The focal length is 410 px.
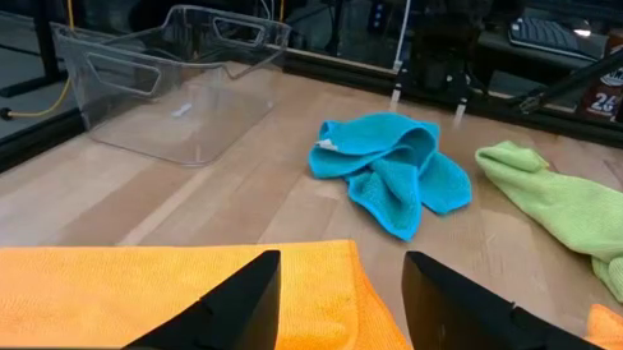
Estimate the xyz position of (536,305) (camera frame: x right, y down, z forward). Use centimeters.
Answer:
(17.4, 10.1, 31.4)

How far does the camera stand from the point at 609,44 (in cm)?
71.7

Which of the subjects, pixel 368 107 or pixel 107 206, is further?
pixel 368 107

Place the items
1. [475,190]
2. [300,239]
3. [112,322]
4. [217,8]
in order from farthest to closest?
[217,8], [475,190], [300,239], [112,322]

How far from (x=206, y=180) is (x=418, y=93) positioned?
1.435 feet

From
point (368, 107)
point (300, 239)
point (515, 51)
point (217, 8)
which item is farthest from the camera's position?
point (217, 8)

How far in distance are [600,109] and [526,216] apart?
0.46 meters

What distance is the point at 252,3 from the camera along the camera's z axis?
7.266 ft

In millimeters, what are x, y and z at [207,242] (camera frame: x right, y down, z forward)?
(-83, 53, 324)

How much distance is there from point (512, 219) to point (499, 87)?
64.9 centimetres

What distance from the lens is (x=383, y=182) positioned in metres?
0.42

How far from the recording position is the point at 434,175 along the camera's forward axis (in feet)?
1.48

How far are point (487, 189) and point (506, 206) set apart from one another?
0.03 metres

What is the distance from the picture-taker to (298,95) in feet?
2.17

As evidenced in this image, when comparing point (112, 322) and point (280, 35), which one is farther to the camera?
point (280, 35)

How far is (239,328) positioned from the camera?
64mm

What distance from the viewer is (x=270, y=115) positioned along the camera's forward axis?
0.57 metres

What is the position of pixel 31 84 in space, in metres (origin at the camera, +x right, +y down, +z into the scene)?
(-1.892, -0.606, 2.786)

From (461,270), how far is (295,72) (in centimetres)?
53.1

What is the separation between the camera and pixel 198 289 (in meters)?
0.28

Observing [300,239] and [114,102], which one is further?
[114,102]

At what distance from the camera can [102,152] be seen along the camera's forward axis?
1.387 feet

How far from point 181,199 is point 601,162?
1.903ft
